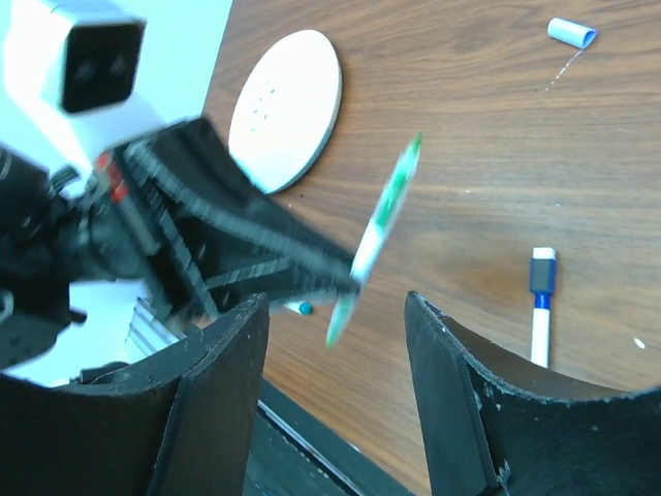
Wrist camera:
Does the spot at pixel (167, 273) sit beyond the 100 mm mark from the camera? yes
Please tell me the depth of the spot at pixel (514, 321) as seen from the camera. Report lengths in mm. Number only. 278
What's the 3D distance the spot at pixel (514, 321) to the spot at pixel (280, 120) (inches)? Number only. 14.4
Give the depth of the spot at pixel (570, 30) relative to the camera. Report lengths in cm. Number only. 27.7
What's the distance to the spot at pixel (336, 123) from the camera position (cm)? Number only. 44.3
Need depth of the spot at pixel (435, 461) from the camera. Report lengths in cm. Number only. 10.1
